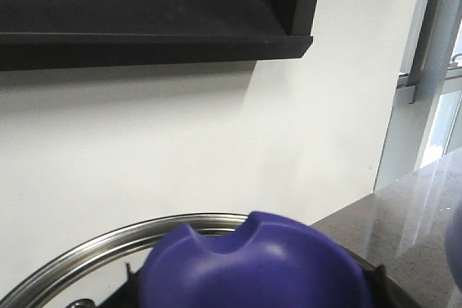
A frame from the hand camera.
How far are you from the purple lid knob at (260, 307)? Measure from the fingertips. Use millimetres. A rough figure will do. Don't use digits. fifteen millimetres
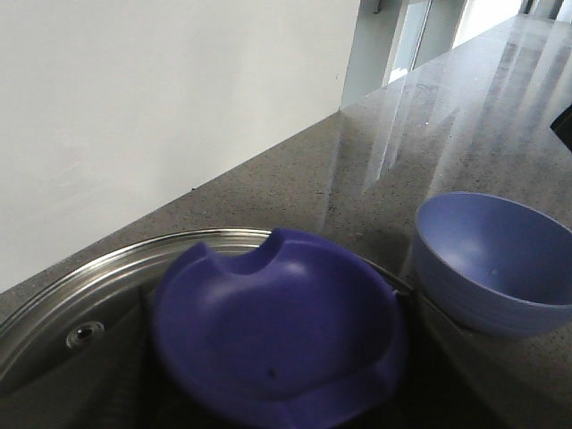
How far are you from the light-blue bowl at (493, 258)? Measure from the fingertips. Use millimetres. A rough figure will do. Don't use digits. three hundred fifty-two millimetres
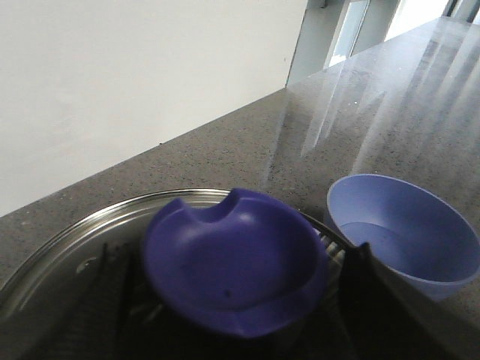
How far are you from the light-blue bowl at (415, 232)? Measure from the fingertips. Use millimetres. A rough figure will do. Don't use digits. three hundred fifty-nine millimetres
